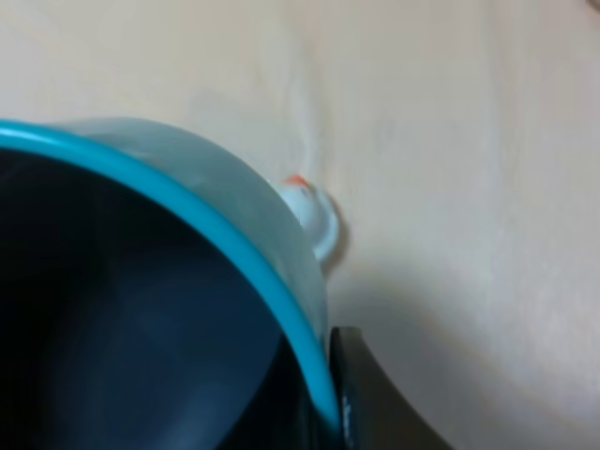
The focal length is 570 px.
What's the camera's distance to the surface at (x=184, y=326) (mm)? 159 millimetres.
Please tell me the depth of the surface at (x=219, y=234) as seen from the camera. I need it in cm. 8 centimetres.
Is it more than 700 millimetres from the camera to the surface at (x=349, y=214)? No.
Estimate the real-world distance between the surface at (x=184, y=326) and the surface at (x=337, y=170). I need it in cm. 16 centimetres.
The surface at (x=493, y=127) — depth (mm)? 288 millimetres.
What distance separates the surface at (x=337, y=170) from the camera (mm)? 301 millimetres.
